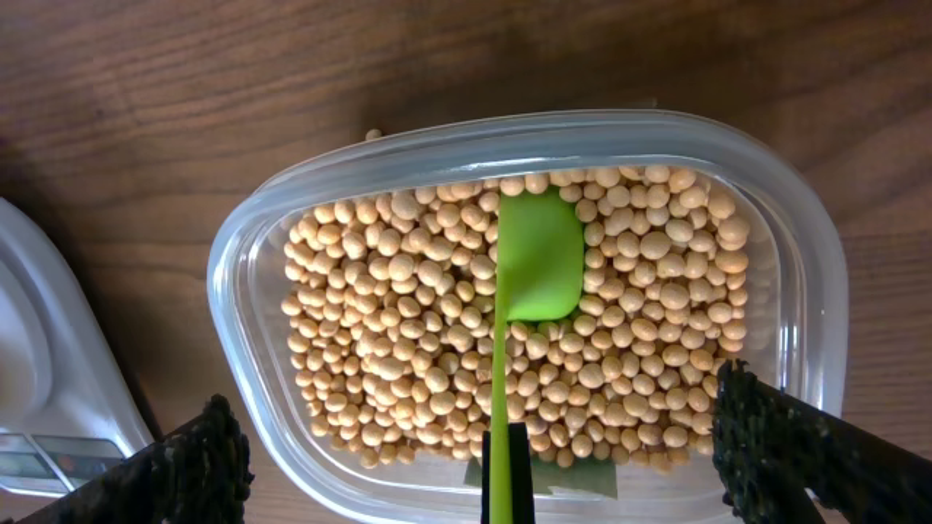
Question: How far is the green spoon from where the fingertips are (inches)? A rough figure will do. Write numbers in words.
Answer: two inches

Question: How much farther forward along the tool axis is the white scale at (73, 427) than the fingertips (inches)? A rough figure will do. Write numbers in words.
Answer: five inches

Question: Before grasping the white scale, does the gripper need to go left?
Answer: yep

